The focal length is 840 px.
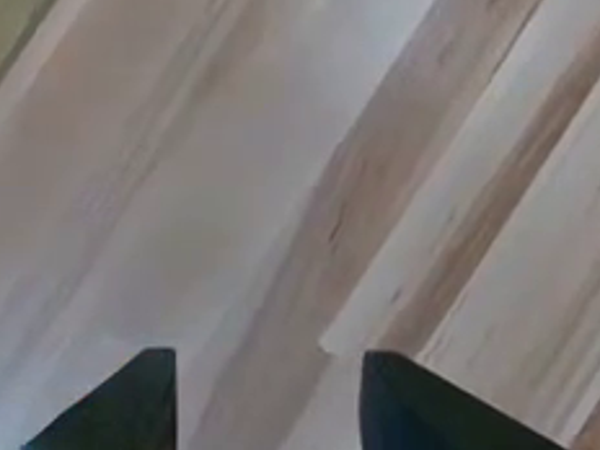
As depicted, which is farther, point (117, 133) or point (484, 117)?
point (484, 117)

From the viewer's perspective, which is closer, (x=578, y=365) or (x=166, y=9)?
(x=166, y=9)

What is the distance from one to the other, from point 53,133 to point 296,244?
0.125 meters

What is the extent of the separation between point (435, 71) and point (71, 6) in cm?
17.5

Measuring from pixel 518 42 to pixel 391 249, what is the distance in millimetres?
118

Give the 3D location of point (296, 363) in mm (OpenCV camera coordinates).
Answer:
(-3, 66, 399)

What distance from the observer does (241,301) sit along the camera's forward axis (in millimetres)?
394

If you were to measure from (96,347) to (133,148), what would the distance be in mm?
94

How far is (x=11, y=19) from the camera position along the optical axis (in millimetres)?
236

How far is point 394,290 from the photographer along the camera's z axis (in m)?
0.408

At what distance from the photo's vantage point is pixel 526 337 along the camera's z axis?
41.9cm

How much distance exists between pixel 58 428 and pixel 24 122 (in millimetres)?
324

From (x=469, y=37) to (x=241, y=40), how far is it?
0.110 metres

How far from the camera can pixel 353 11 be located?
1.332 feet

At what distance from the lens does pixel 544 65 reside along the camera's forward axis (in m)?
0.423

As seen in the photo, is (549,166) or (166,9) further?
(549,166)

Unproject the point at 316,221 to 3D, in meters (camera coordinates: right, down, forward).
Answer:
(0.007, -0.002, 0.401)

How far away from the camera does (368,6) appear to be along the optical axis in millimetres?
407

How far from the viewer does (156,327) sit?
387 mm

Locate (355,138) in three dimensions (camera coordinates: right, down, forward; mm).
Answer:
(25, -41, 405)

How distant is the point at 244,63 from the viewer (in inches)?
15.59
